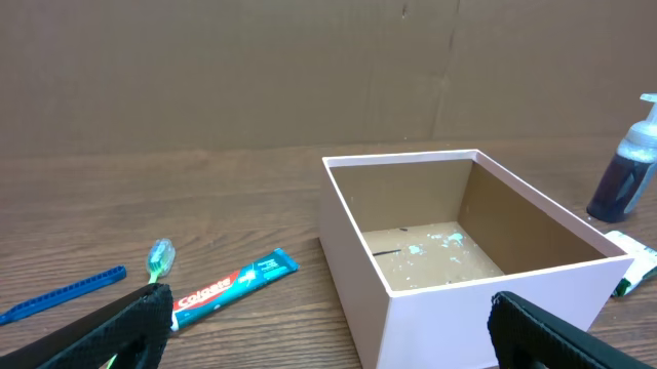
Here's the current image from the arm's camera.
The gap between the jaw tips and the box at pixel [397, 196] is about 30.7 cm.
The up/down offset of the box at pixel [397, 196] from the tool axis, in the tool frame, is 11.1 cm down.
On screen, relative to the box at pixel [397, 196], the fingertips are lower.
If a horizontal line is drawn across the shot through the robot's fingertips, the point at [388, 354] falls below it.
